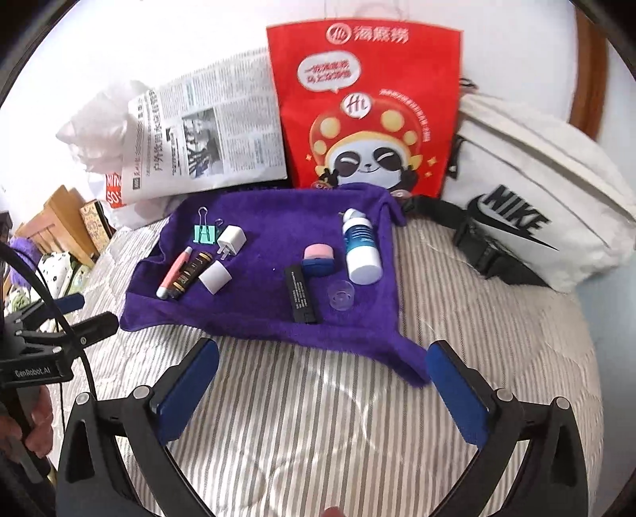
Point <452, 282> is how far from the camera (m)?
0.265

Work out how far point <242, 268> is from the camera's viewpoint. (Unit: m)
0.299

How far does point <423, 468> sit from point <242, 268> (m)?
0.299

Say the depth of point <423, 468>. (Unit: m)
0.147

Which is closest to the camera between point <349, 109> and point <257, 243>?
point <349, 109>

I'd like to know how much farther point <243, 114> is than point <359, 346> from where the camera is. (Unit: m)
0.061

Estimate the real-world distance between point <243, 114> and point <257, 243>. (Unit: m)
0.183

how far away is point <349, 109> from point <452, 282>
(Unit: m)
0.246

